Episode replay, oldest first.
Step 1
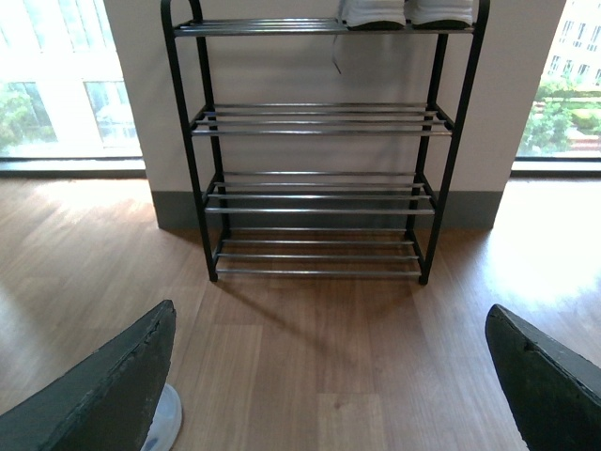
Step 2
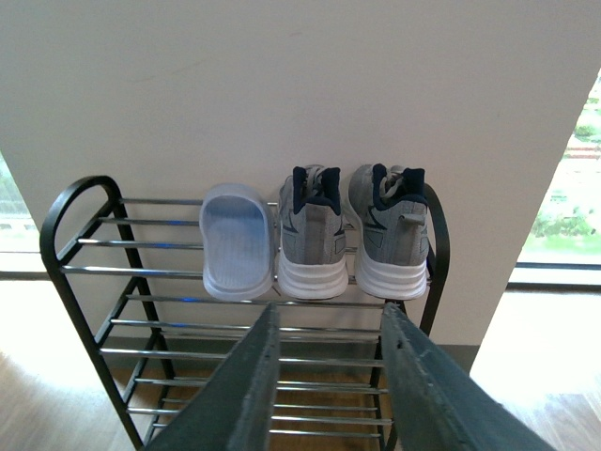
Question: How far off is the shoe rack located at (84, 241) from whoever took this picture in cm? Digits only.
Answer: 50.2

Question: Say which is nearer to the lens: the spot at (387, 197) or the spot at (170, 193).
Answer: spot at (387, 197)

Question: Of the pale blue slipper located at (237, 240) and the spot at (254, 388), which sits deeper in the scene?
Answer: pale blue slipper located at (237, 240)

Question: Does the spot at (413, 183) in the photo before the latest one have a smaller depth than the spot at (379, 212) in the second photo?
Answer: no

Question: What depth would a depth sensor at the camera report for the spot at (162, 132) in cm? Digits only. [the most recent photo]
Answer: 55.7

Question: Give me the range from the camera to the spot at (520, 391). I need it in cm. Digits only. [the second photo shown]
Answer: 90.4

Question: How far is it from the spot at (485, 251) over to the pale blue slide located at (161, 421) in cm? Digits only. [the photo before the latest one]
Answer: 84.3

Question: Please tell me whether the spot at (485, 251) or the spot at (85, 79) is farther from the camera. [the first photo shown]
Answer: spot at (85, 79)

